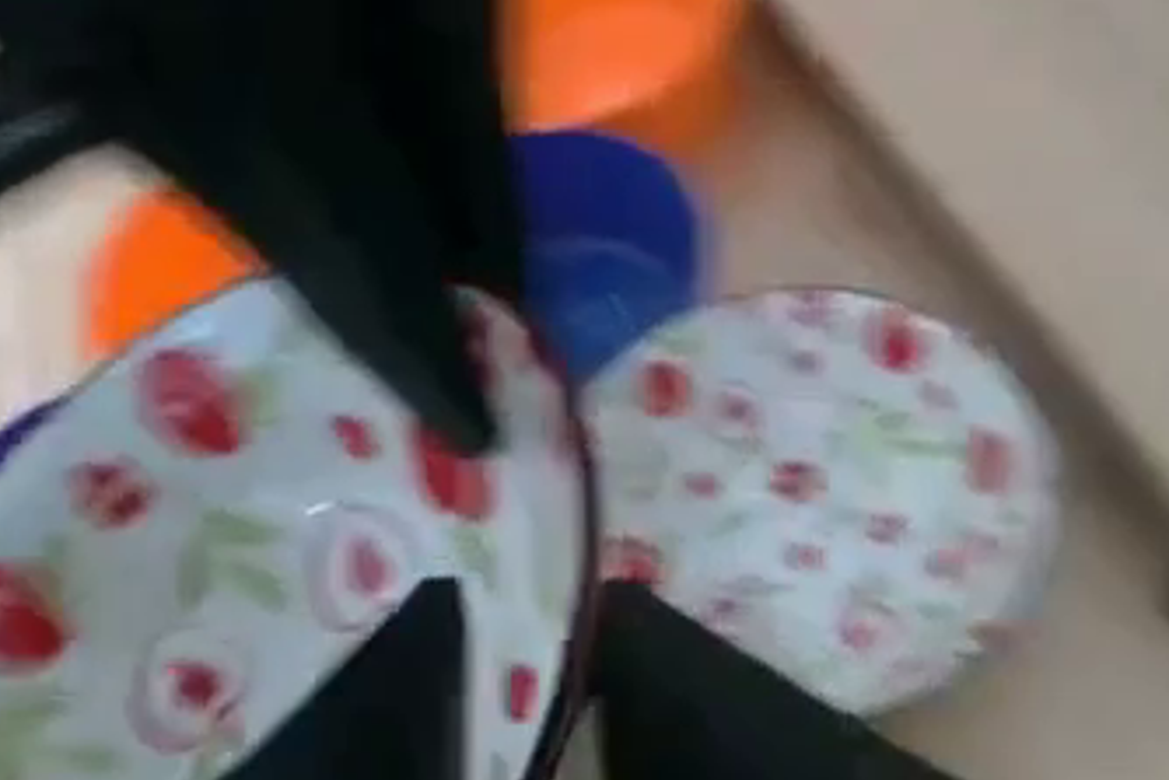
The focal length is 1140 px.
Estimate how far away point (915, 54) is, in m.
0.35
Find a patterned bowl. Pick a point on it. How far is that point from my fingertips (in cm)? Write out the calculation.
Where the fingertips would meet: pixel (541, 640), depth: about 11.0 cm
Patterned bowl: pixel (827, 449), depth: about 31.4 cm
Ahead = object depth - fingertip depth = 31.4 - 11.0 = 20.4 cm
Right of the fingertips: about 9.8 cm
Down from the fingertips: about -1.7 cm
Total distance = sqrt(ahead^2 + right^2 + down^2) = sqrt(20.4^2 + 9.8^2 + (-1.7)^2) = 22.7 cm
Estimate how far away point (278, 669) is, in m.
0.15
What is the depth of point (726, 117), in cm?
41.1
